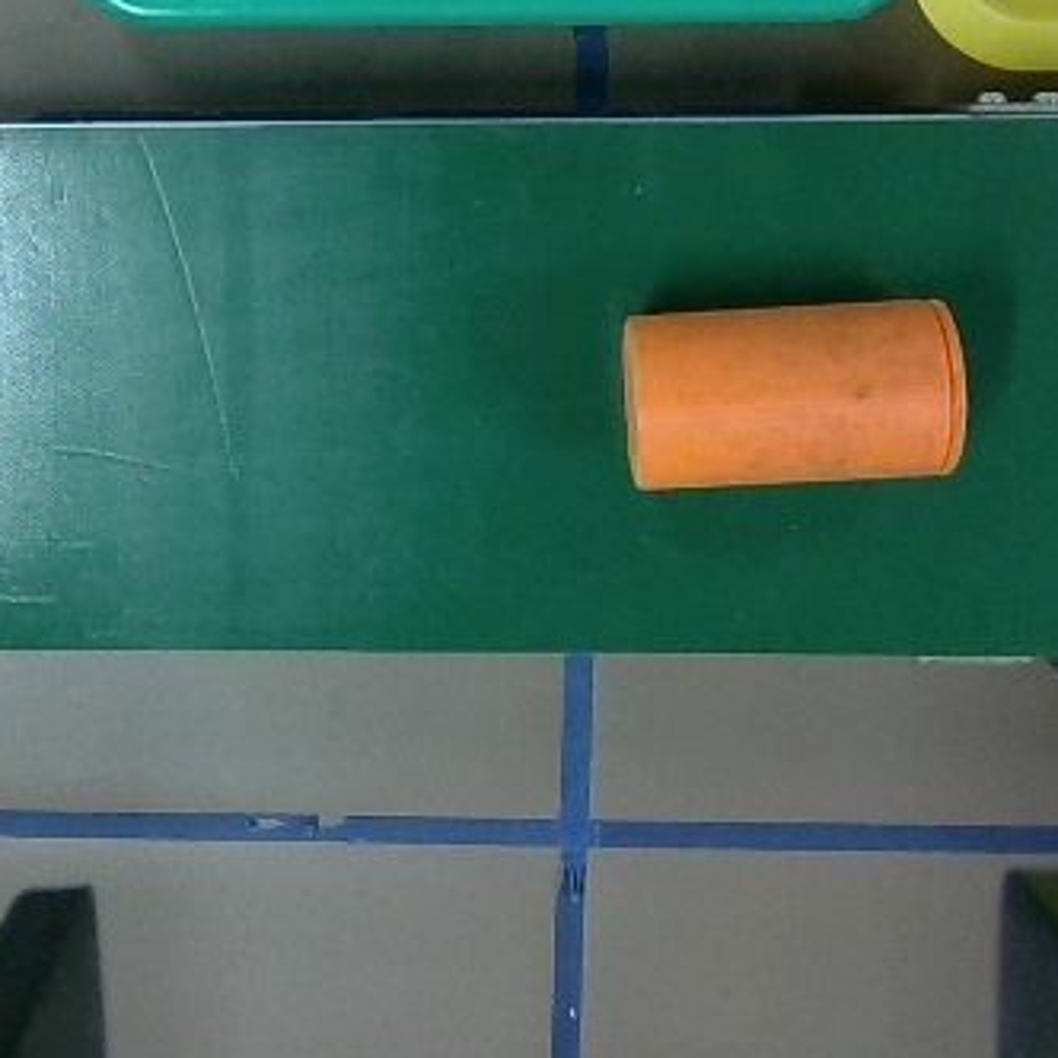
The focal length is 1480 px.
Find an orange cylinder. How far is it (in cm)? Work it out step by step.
Position in the image: (801, 393)
Endpoints: (625, 404), (962, 386)
Size in pixels = √((962 - 625)² + (404 - 386)²) = 337 px
Real size ≈ 8.5 cm
Distance from the camera = focal length · real size / size in pixels = 1480 · 8.5 / 337 = 37.3 cm
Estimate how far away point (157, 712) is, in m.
0.505
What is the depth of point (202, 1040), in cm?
53.0
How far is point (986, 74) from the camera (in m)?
0.456
